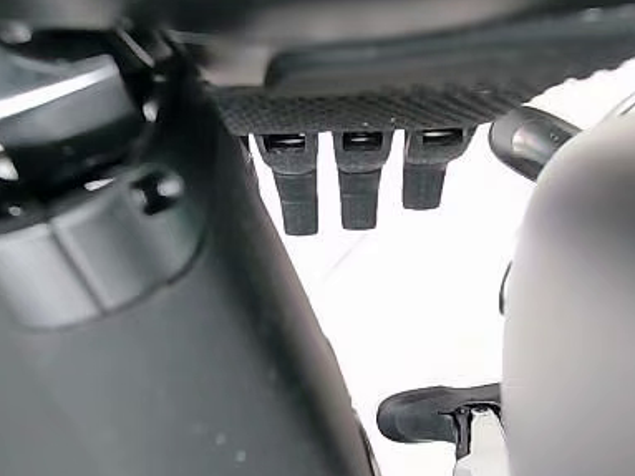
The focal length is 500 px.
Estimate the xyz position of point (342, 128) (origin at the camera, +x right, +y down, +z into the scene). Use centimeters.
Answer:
(0.4, -2.0, 9.3)

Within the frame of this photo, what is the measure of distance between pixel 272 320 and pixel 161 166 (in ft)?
0.08

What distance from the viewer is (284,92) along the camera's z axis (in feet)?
0.22

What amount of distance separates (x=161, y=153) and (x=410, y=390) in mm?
615

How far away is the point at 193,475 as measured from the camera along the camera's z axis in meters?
0.06

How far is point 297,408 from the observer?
66 millimetres

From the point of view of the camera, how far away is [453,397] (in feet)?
1.97

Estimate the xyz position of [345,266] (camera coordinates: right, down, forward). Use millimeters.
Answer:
(35, 36, 634)

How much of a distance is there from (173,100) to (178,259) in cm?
1.7

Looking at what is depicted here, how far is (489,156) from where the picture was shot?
1.896ft

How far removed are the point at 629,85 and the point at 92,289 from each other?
1.931 ft

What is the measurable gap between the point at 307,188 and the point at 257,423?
9.7 centimetres

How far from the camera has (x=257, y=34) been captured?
0.05 m

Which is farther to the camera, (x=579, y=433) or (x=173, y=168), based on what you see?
(x=579, y=433)

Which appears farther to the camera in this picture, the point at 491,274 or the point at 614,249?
the point at 491,274

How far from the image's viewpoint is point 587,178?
187 mm

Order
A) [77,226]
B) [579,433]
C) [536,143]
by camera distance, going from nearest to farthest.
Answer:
1. [77,226]
2. [579,433]
3. [536,143]

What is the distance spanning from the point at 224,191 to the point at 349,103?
28mm

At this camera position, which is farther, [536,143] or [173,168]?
[536,143]

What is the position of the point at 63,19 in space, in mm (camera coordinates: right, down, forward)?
(-24, -21, 49)

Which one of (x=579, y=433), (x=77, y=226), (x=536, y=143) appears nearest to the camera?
(x=77, y=226)

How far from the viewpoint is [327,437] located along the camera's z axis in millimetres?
70

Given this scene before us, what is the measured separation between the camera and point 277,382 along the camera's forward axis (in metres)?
0.06
